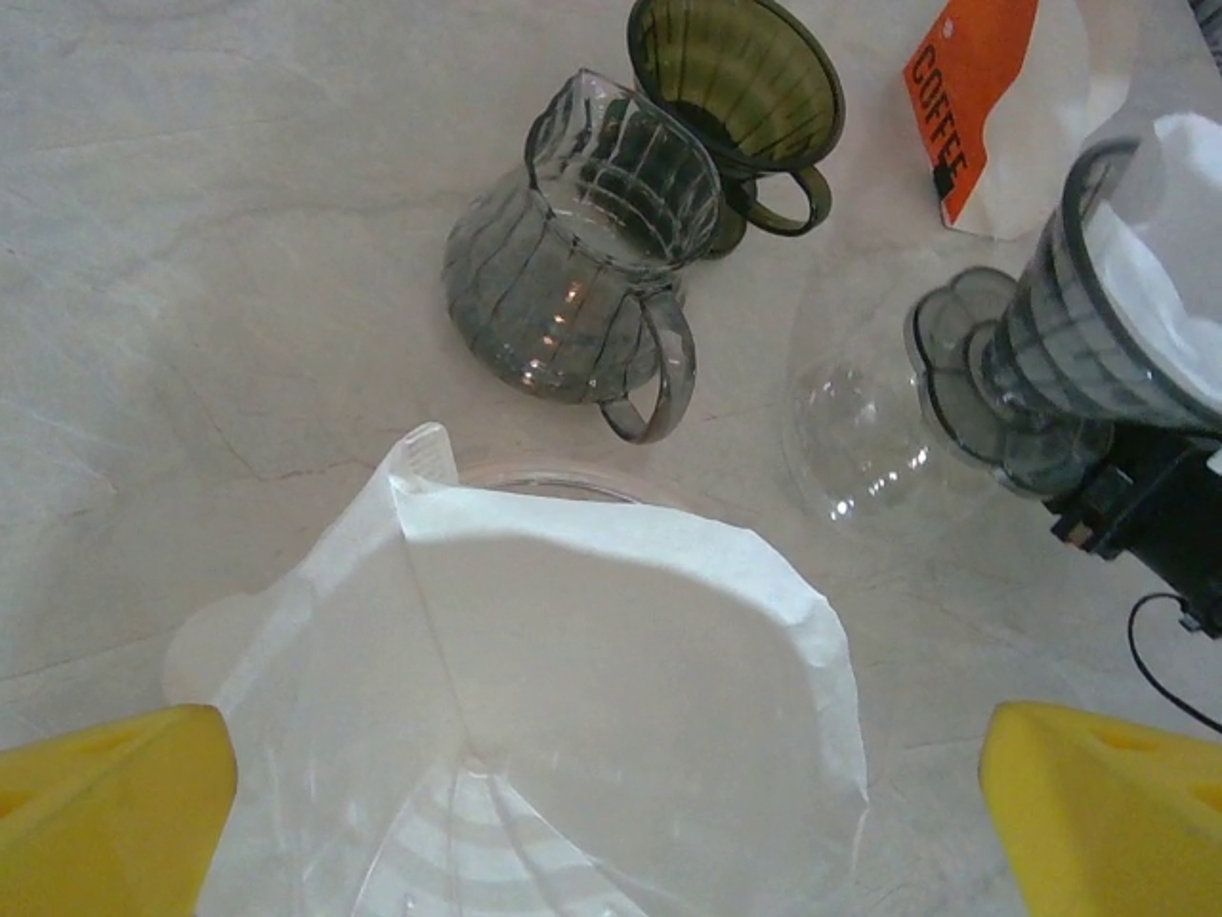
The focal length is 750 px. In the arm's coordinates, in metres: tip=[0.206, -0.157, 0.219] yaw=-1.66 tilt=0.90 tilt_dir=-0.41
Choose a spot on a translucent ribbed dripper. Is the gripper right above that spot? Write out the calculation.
Translucent ribbed dripper: at (470, 851)
Going straight down, the gripper lands at: (455, 754)
Error right in the image ≈ 0.003 m
Error up in the image ≈ -0.020 m
Image right, in the arm's axes = (cos(yaw), sin(yaw)) = (cos(-1.66), sin(-1.66)) = (-0.089, -0.996)
Image up, in the arm's axes = (-sin(yaw), cos(yaw)) = (0.996, -0.089)
Move = error right × image right + error up × image up = 0.003 × (-0.089, -0.996) + (-0.020) × (0.996, -0.089) = (-0.020, -0.001) m
Goal = tip + move = (0.206, -0.157) + (-0.020, -0.001) = (0.186, -0.158) m
Distance to move = √((-0.020)² + (-0.001)²) = 0.02002 m
Lined up (within 0.02 m)? 0.02002 ≥ 0.02, so no
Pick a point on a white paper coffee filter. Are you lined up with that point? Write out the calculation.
White paper coffee filter: at (613, 648)
Going straight down, the gripper lands at: (455, 754)
Error right in the image ≈ 0.023 m
Error up in the image ≈ 0.020 m
Image right, in the arm's axes = (cos(yaw), sin(yaw)) = (cos(-1.66), sin(-1.66)) = (-0.089, -0.996)
Image up, in the arm's axes = (-sin(yaw), cos(yaw)) = (0.996, -0.089)
Move = error right × image right + error up × image up = 0.023 × (-0.089, -0.996) + 0.020 × (0.996, -0.089) = (0.018, -0.025) m
Goal = tip + move = (0.206, -0.157) + (0.018, -0.025) = (0.224, -0.182) m
Distance to move = √(0.018² + (-0.025)²) = 0.031 m
Lined up (within 0.02 m)? 0.031 ≥ 0.02, so no
